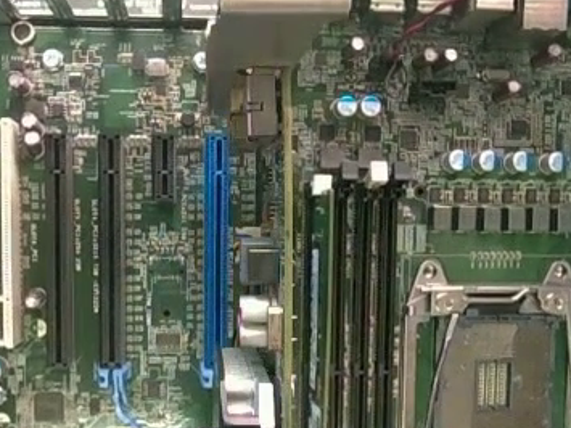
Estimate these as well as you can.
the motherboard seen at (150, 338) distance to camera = 24.7 cm.
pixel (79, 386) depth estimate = 24.2 cm.
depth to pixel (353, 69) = 26.1 cm.
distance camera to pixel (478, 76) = 26.8 cm.
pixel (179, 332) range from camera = 24.9 cm.
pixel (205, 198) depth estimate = 24.9 cm.
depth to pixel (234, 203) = 25.2 cm.
